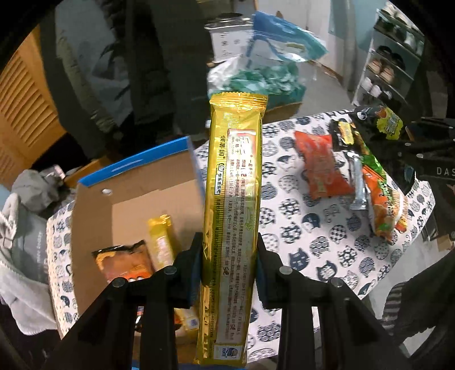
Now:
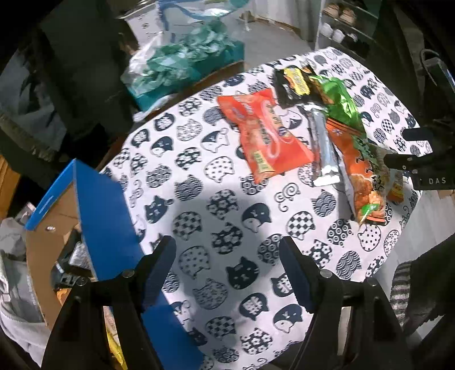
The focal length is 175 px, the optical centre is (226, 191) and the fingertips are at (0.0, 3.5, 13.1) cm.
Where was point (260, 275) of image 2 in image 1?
[309, 263]
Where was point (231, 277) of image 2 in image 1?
[291, 261]
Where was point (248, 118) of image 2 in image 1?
[314, 153]
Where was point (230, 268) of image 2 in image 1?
[291, 254]
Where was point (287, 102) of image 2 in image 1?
[337, 147]
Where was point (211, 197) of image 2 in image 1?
[282, 201]
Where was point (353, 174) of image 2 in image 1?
[375, 204]
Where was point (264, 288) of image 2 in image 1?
[312, 273]
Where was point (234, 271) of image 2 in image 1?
[293, 257]
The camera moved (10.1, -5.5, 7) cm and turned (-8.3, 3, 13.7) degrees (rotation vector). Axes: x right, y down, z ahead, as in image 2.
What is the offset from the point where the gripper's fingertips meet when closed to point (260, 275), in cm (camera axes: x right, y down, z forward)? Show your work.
Match in image 1: (309, 263)
Lens distortion: noticeable, but triangulation still works here
With the camera's turn undone = (309, 263) rotated by (8.3, -3, -13.7) degrees = (306, 215)
Parallax in y = 215 - 275 = -60 px
Pixels from centre = 215 - 191 = 24 px
Depth = (focal length × move down - pixels from centre × move ahead) / parallax = (175 × (-5.5) - 24 × 7) / (-60) = (-962.5 - 168) / (-60) = -1130.5 / (-60) = 18.8 cm
Right of the camera ≈ 4.0 cm
Down from the camera ≈ 10.0 cm
From the fingertips = (right, down, depth) - fingertips = (4.0, 10.0, 18.8) - (0.0, 3.5, 13.1) = (4.0, 6.5, 5.7) cm
Between the fingers? no
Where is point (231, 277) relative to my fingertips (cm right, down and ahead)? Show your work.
Match in image 1: (291, 261)
Lens distortion: noticeable, but triangulation still works here
With the camera's turn undone = (291, 261) rotated by (8.3, -3, -13.7) degrees = (289, 217)
Parallax in y = 217 - 277 = -60 px
Pixels from centre = 217 - 191 = 26 px
Depth = (focal length × move down - pixels from centre × move ahead) / parallax = (175 × (-5.5) - 26 × 7) / (-60) = (-962.5 - 182) / (-60) = -1144.5 / (-60) = 19.1 cm
Right of the camera ≈ 0.6 cm
Down from the camera ≈ 10.4 cm
From the fingertips = (right, down, depth) - fingertips = (0.6, 10.4, 19.1) - (0.0, 3.5, 13.1) = (0.6, 6.9, 6.0) cm
Between the fingers? no
